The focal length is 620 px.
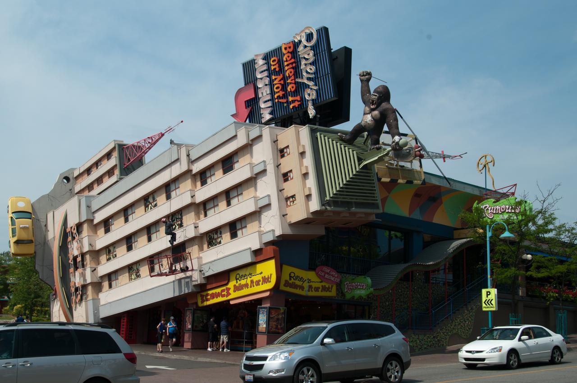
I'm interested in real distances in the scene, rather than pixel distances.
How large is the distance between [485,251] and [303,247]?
1331cm

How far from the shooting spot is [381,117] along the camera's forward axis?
28.6 m

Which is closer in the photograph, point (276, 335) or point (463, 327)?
point (276, 335)

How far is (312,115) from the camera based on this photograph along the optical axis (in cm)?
3353

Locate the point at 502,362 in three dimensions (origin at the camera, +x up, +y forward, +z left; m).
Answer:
(-5.52, 20.08, -6.94)

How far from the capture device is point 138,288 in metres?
37.6

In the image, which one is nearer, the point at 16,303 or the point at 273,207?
the point at 273,207

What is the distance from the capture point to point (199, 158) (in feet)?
109

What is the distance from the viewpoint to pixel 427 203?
3597cm

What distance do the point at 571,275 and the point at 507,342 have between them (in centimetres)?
1676

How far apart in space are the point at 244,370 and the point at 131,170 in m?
42.0

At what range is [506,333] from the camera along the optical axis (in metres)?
21.5

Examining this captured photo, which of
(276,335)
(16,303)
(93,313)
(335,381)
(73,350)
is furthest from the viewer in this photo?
(16,303)

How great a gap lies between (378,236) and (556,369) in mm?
16393

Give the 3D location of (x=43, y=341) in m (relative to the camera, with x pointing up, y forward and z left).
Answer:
(-2.92, 12.09, 4.77)

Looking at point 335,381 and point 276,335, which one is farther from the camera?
point 276,335

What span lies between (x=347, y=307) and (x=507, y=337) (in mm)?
11674

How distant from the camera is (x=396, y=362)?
16.7 metres

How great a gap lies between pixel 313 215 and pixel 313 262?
544 cm

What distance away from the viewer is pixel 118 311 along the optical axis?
39625 millimetres

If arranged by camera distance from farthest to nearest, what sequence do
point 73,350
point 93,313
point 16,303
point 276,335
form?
point 16,303, point 93,313, point 276,335, point 73,350

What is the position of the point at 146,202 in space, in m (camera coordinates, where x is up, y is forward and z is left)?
(-0.70, 37.78, 8.67)

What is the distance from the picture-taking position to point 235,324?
32.3m
